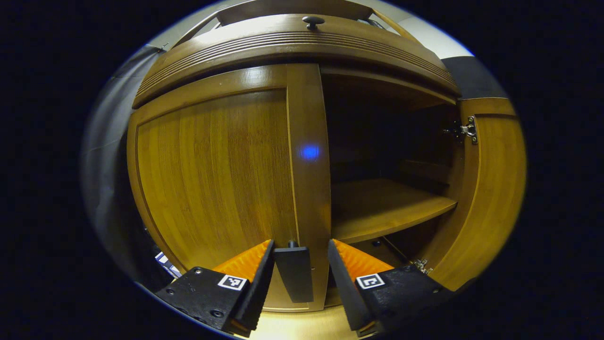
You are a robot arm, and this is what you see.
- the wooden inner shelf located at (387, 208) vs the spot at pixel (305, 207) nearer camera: the spot at pixel (305, 207)
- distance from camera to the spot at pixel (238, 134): 121mm
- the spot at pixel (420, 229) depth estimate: 277mm
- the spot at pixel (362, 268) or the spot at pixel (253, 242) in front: the spot at pixel (362, 268)
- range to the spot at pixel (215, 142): 120mm
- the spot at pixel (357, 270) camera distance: 76mm
